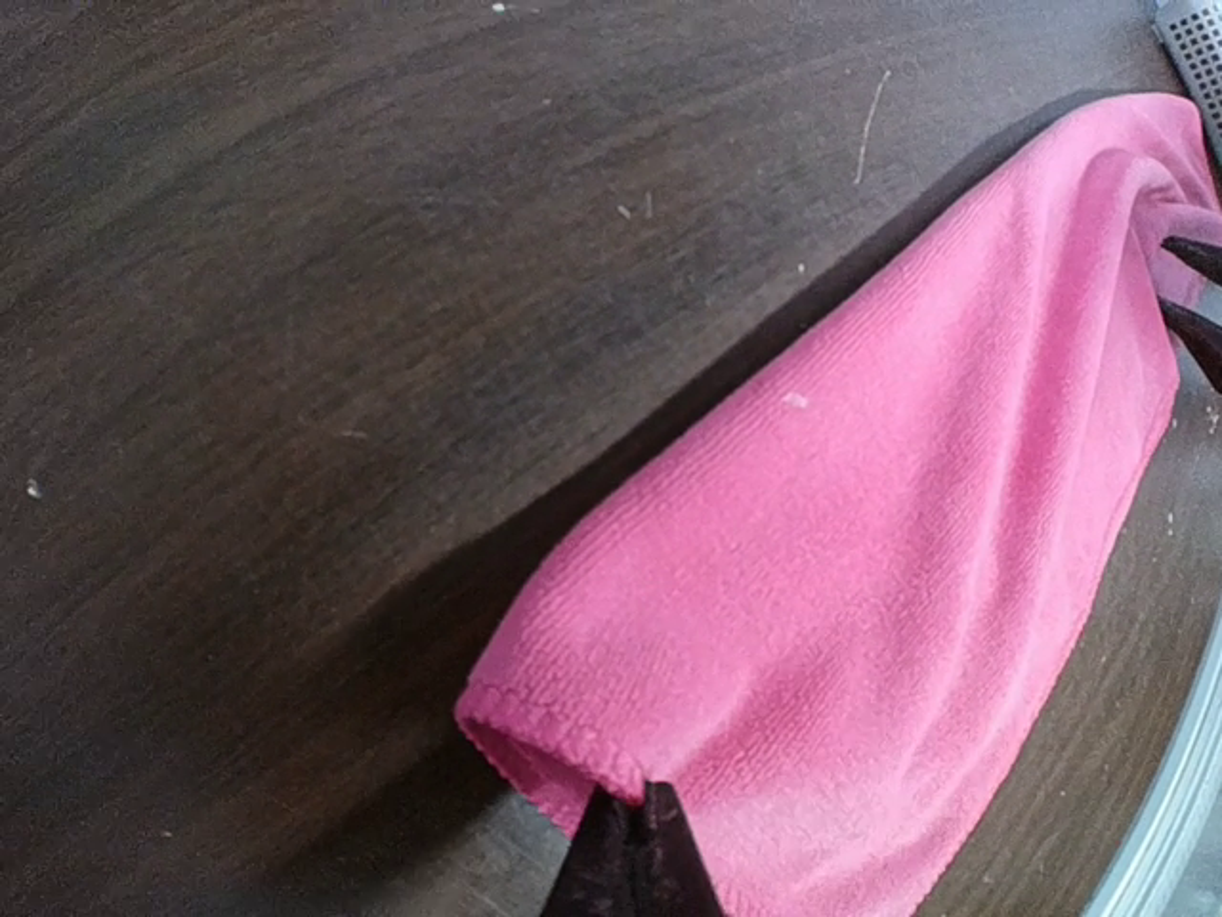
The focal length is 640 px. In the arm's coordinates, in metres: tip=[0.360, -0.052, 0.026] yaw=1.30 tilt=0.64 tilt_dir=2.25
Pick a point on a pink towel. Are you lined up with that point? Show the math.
Pink towel: pixel (812, 625)
Spot straight below the gripper: (590, 768)
Offset right in the image ~ 0.042 m
Offset up in the image ~ 0.026 m
Image right, in the arm's axes = (cos(yaw), sin(yaw)) = (cos(1.30), sin(1.30)) = (0.267, 0.964)
Image up, in the arm's axes = (-sin(yaw), cos(yaw)) = (-0.964, 0.267)
Move = offset right * image right + offset up * image up = 0.042 * (0.267, 0.964) + 0.026 * (-0.964, 0.267) = (-0.014, 0.047) m
New position = tip + move = (0.360, -0.052) + (-0.014, 0.047) = (0.346, -0.005) m
Length of the move = sqrt((-0.014)**2 + 0.047**2) = 0.049 m
Lined up (within 0.02 m)? 0.049 >= 0.02, so no
